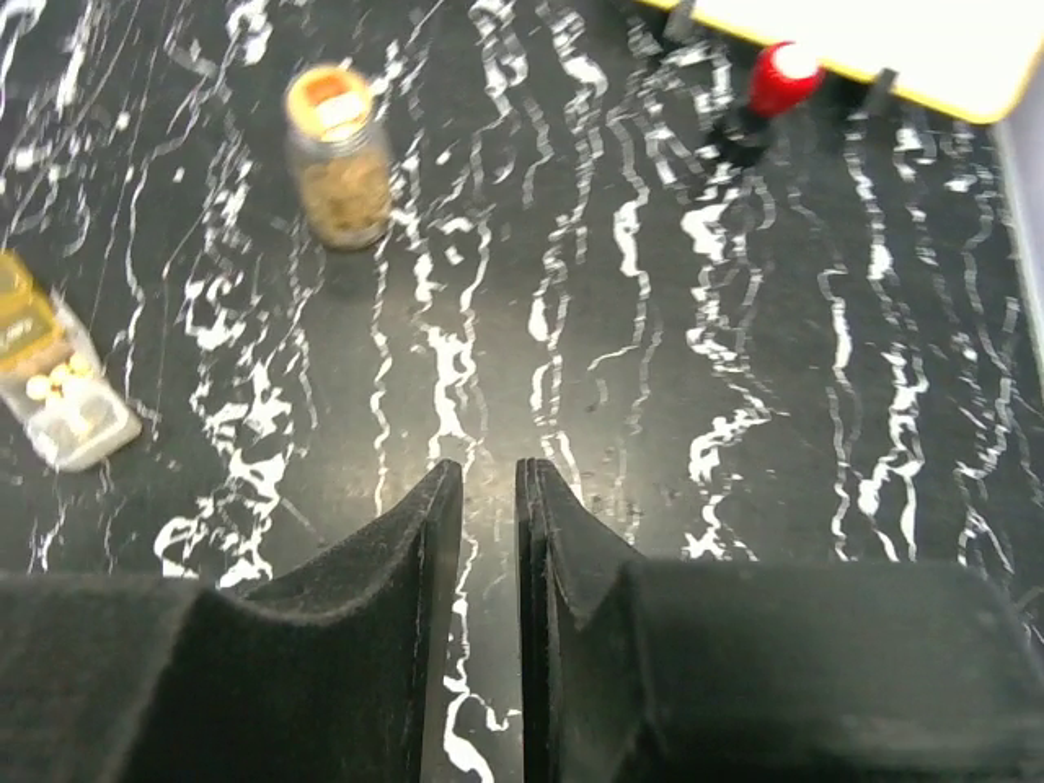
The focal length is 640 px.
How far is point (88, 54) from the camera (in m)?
0.38
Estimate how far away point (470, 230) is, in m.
0.39
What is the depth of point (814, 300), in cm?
41.4
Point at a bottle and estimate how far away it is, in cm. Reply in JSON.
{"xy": [335, 139], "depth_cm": 29.1}
